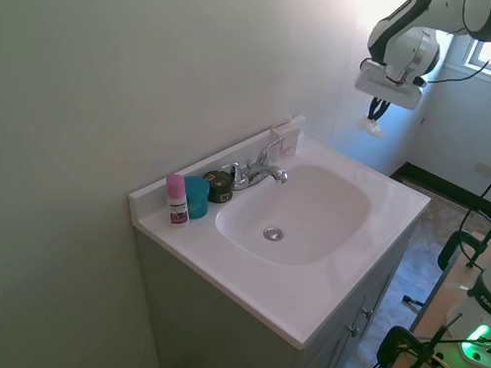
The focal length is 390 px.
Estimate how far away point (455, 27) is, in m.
0.76
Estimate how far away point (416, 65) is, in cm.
95.1
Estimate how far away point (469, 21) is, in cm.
72.9
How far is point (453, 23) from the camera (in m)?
0.75
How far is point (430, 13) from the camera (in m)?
0.77
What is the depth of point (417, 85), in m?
1.09
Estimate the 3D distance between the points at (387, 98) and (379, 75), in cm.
7.4
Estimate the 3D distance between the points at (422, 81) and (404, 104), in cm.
8.5
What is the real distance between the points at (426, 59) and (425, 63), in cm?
0.9
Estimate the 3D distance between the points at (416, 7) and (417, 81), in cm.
31.1
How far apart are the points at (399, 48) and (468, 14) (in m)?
0.22
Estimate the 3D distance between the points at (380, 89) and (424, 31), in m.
0.21
